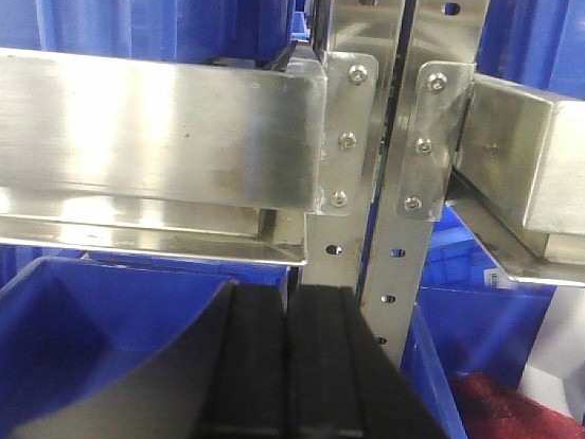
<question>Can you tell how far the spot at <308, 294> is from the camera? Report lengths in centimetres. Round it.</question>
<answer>Roughly 11 centimeters.</answer>
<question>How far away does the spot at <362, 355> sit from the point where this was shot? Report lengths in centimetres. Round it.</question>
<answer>About 9 centimeters from the camera.</answer>
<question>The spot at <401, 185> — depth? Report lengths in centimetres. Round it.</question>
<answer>Looks like 40 centimeters.</answer>
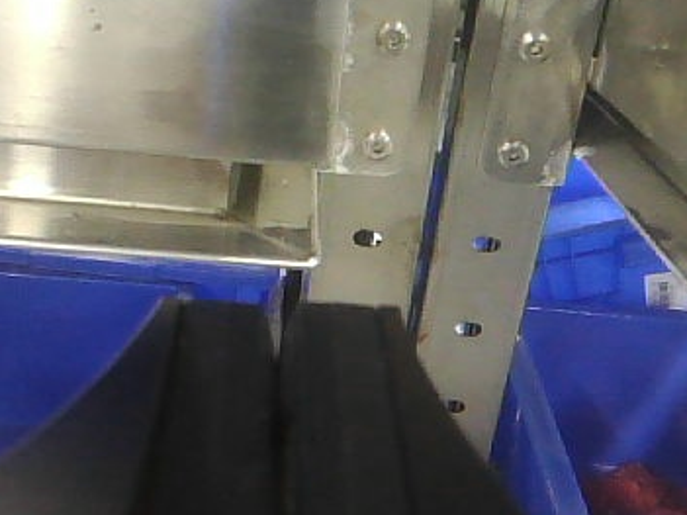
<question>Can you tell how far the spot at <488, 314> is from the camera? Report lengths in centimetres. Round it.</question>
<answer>Roughly 46 centimeters.</answer>
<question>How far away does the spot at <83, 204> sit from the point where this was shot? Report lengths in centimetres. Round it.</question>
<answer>About 27 centimeters from the camera.</answer>
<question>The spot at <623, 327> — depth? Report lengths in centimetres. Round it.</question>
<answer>Looks like 96 centimeters.</answer>
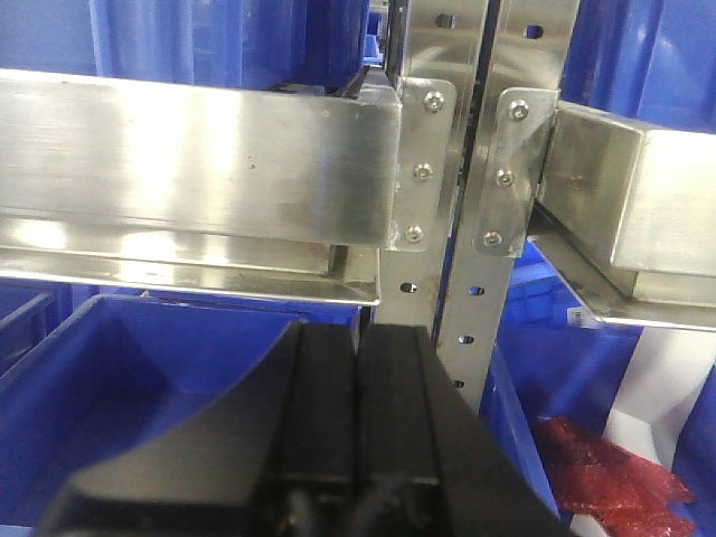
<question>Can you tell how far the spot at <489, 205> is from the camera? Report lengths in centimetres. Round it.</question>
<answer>Roughly 39 centimeters.</answer>
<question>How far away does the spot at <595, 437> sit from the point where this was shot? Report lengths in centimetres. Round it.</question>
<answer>About 92 centimeters from the camera.</answer>
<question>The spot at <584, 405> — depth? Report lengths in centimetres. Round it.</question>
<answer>Looks like 96 centimeters.</answer>
